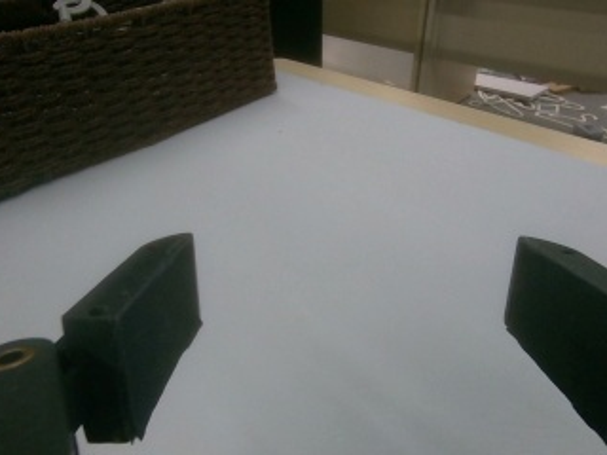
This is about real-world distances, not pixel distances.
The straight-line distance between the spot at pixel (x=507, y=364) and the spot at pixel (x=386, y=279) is 8 cm.
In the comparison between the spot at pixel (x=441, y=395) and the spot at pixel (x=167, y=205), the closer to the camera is the spot at pixel (x=441, y=395).
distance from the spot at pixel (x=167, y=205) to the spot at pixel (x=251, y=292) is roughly 13 cm
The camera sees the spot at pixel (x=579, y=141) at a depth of 44 cm.
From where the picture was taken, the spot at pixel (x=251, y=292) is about 26 cm away.
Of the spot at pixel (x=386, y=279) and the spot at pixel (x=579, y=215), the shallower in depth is the spot at pixel (x=386, y=279).
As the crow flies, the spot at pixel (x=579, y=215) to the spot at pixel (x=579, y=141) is 18 cm.
